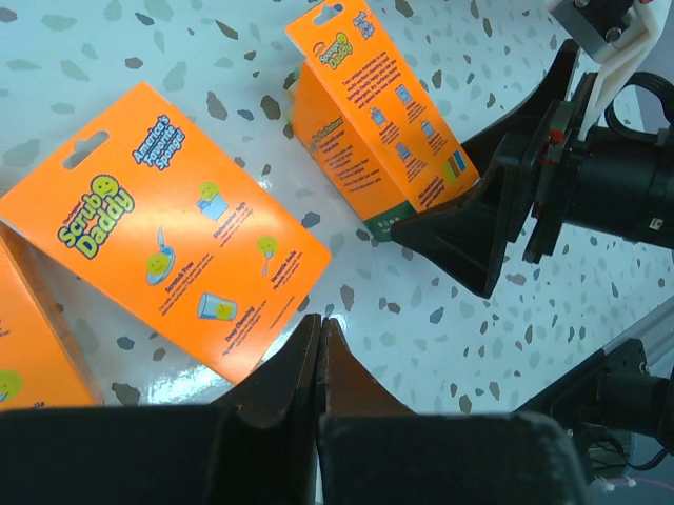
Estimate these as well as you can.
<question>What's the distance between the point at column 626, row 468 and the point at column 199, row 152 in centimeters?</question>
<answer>57.0</answer>
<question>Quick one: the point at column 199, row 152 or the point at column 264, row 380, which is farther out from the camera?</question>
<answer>point at column 199, row 152</answer>
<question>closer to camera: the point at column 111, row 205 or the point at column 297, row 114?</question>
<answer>point at column 111, row 205</answer>
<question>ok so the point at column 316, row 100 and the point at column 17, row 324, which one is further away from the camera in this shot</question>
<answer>point at column 316, row 100</answer>
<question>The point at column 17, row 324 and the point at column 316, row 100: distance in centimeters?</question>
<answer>20.1</answer>
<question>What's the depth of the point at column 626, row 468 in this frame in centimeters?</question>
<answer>47.6</answer>
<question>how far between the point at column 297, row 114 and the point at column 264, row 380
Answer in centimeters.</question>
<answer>23.9</answer>
